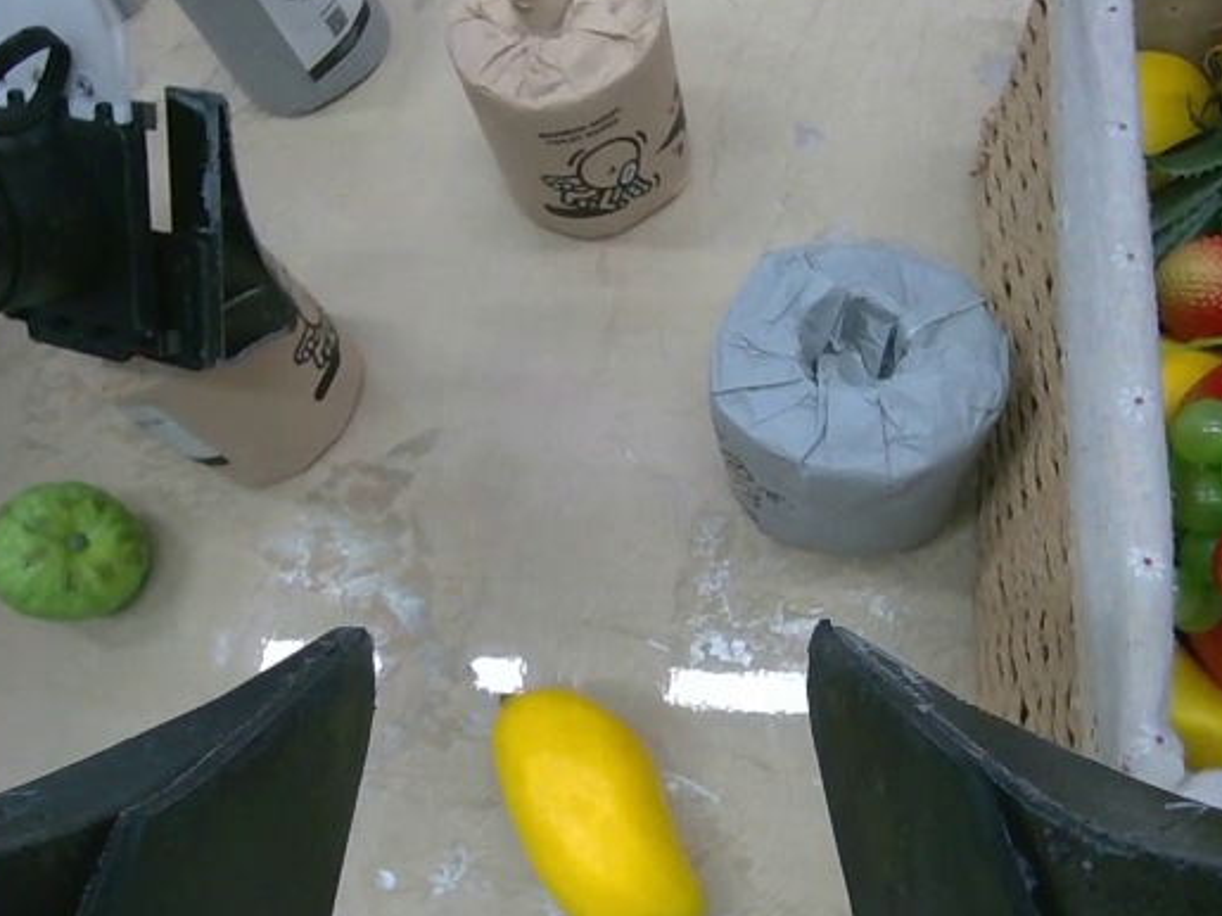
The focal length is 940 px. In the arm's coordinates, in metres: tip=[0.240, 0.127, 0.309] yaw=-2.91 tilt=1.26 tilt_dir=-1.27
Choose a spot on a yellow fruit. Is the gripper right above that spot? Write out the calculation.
Yellow fruit: pixel (580, 779)
Spot straight below the gripper: (728, 814)
Offset right in the image ≈ -0.055 m
Offset up in the image ≈ 0.010 m
Image right, in the arm's axes = (cos(yaw), sin(yaw)) = (cos(-2.91), sin(-2.91)) = (-0.973, -0.230)
Image up, in the arm's axes = (-sin(yaw), cos(yaw)) = (0.230, -0.973)
Move = offset right × image right + offset up × image up = -0.055 × (-0.973, -0.230) + 0.010 × (0.230, -0.973) = (0.056, 0.003) m
Goal = tip + move = (0.240, 0.127) + (0.056, 0.003) = (0.296, 0.130) m
Distance to move = √(0.056² + 0.003²) = 0.056 m
Lined up (within 0.02 m)? 0.056 ≥ 0.02, so no
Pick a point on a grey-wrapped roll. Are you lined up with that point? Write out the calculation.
Grey-wrapped roll: pixel (857, 383)
Spot straight below the gripper: (728, 814)
Offset right in the image ≈ 0.065 m
Offset up in the image ≈ 0.143 m
Image right, in the arm's axes = (cos(yaw), sin(yaw)) = (cos(-2.91), sin(-2.91)) = (-0.973, -0.230)
Image up, in the arm's axes = (-sin(yaw), cos(yaw)) = (0.230, -0.973)
Move = offset right × image right + offset up × image up = 0.065 × (-0.973, -0.230) + 0.143 × (0.230, -0.973) = (-0.030, -0.154) m
Goal = tip + move = (0.240, 0.127) + (-0.030, -0.154) = (0.210, -0.027) m
Distance to move = √((-0.030)² + (-0.154)²) = 0.157 m
Lined up (within 0.02 m)? 0.157 ≥ 0.02, so no
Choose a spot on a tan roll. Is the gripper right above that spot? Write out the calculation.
Tan roll: pixel (558, 43)
Spot straight below the gripper: (728, 814)
Offset right in the image ≈ -0.051 m
Offset up in the image ≈ 0.329 m
Image right, in the arm's axes = (cos(yaw), sin(yaw)) = (cos(-2.91), sin(-2.91)) = (-0.973, -0.230)
Image up, in the arm's axes = (-sin(yaw), cos(yaw)) = (0.230, -0.973)
Move = offset right × image right + offset up × image up = -0.051 × (-0.973, -0.230) + 0.329 × (0.230, -0.973) = (0.125, -0.308) m
Goal = tip + move = (0.240, 0.127) + (0.125, -0.308) = (0.365, -0.181) m
Distance to move = √(0.125² + (-0.308)²) = 0.332 m
Lined up (within 0.02 m)? 0.332 ≥ 0.02, so no
